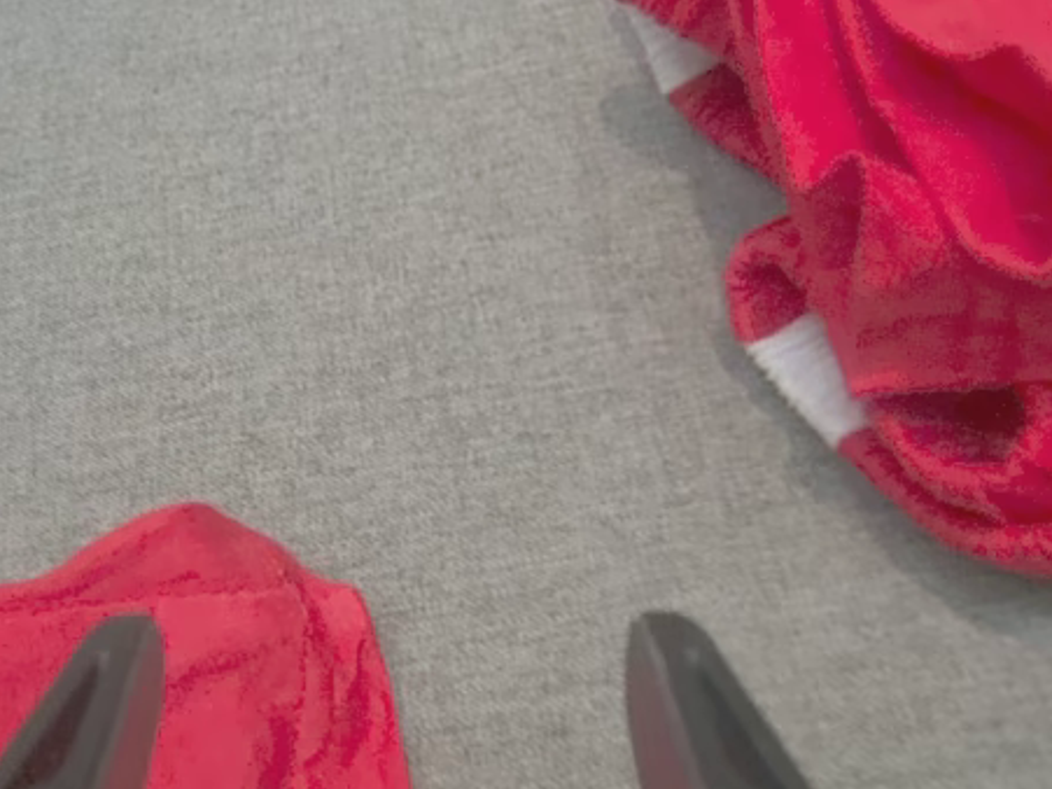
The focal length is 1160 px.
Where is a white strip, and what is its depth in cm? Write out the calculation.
Position in the image: (791, 351)
Opposite edges: (781, 330), (835, 442)
Span in pixels = sqrt((835 - 781)^2 + (442 - 330)^2) = 124 px
Real span: about 1.8 cm
Depth = focal length * real span / span in pixels = 1160 * 1.8 / 124 = 16.8 cm
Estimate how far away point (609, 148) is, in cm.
20.3
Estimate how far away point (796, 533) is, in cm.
16.1
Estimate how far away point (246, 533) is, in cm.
17.4
